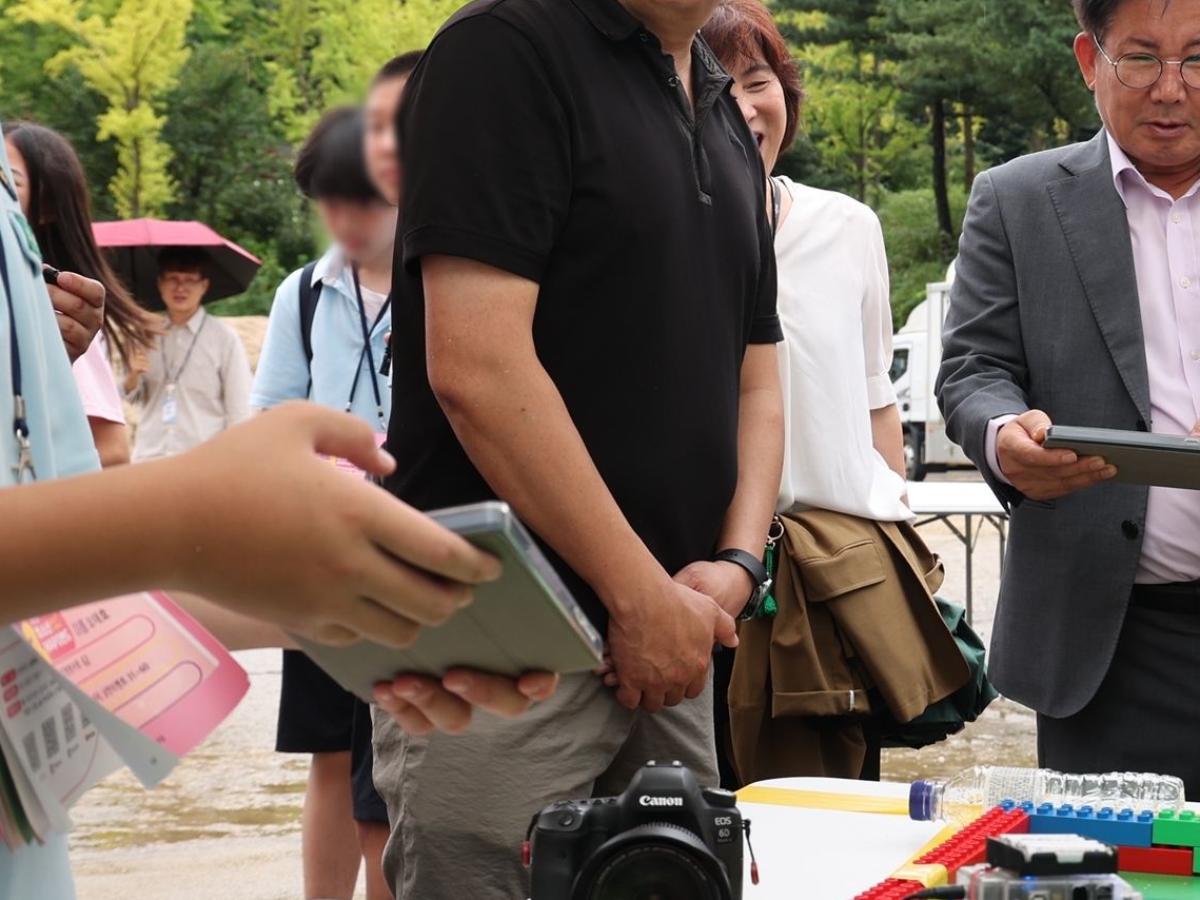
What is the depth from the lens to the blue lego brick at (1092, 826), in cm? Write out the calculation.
Opposite edges: (1031, 820), (1152, 829)
Real size parallel to the image plane ≈ 12.9 cm
Apparent size = sqrt((1152 - 1031)^2 + (829 - 820)^2) = 121 px
Focal length ≈ 1850 px
Distance = focal length * real size / apparent size = 1850 * 12.9 / 121 = 197.2 cm
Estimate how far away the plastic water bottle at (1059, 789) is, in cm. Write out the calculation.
Opposite edges: (936, 787), (1183, 798)
Real size parallel to the image plane ≈ 28.0 cm
Apparent size = sqrt((1183 - 936)^2 + (798 - 787)^2) = 247 px
Distance = focal length * real size / apparent size = 1850 * 28.0 / 247 = 209.7 cm
